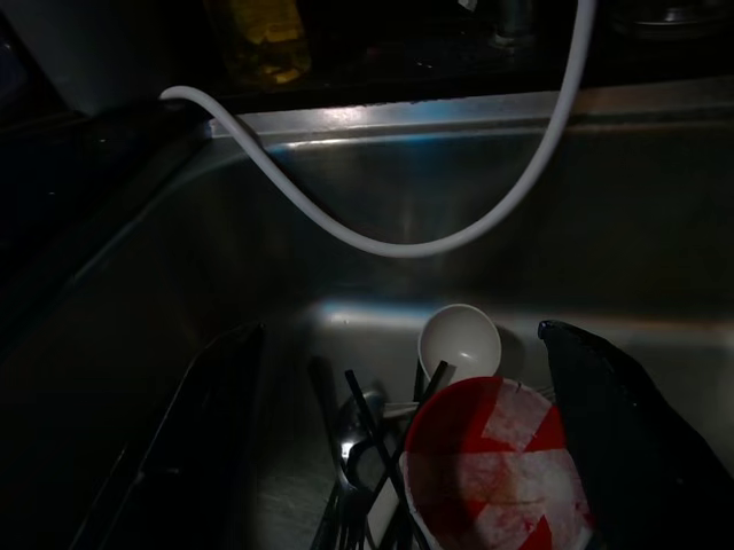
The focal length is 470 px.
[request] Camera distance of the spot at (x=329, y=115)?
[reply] Roughly 38 centimetres.
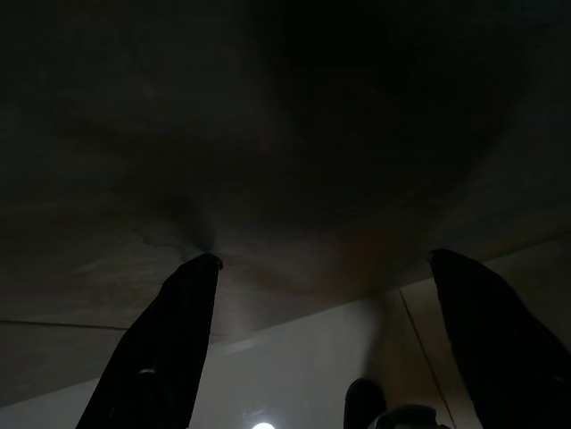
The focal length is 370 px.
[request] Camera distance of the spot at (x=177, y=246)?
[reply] Roughly 11 centimetres.
